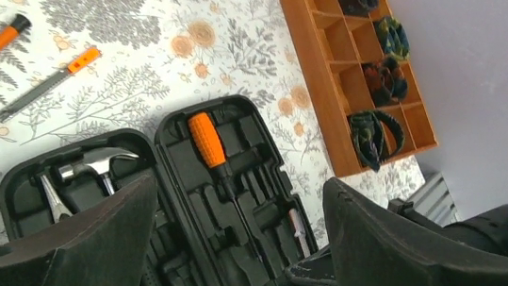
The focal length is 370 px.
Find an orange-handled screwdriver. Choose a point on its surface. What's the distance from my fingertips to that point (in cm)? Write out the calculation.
Where the fingertips would meet: pixel (238, 183), depth ~ 14.9 cm
Orange-handled screwdriver: pixel (202, 127), depth ~ 41.6 cm
Ahead = object depth - fingertip depth = 41.6 - 14.9 = 26.7 cm
Right of the fingertips ~ -4.8 cm
Down from the fingertips ~ -2.9 cm
Total distance = sqrt(ahead**2 + right**2 + down**2) = sqrt(26.7**2 + (-4.8)**2 + (-2.9)**2) = 27.3 cm
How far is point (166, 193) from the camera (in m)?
0.368
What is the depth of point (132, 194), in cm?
11.7
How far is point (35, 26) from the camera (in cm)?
36.7
